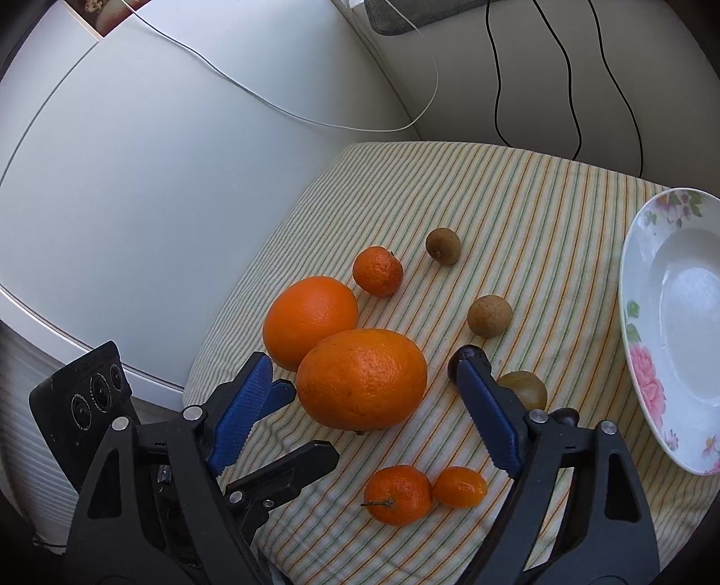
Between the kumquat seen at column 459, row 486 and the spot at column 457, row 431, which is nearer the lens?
the kumquat seen at column 459, row 486
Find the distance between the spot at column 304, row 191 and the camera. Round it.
0.40 meters
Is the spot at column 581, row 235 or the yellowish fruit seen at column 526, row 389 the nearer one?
the yellowish fruit seen at column 526, row 389
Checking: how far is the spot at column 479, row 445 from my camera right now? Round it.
0.14 meters
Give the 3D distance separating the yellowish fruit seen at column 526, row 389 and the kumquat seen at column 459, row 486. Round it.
0.07 meters
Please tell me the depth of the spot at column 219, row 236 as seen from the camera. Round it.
0.34 meters
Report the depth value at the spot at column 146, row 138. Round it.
0.22 meters
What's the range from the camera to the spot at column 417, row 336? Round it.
0.20 meters
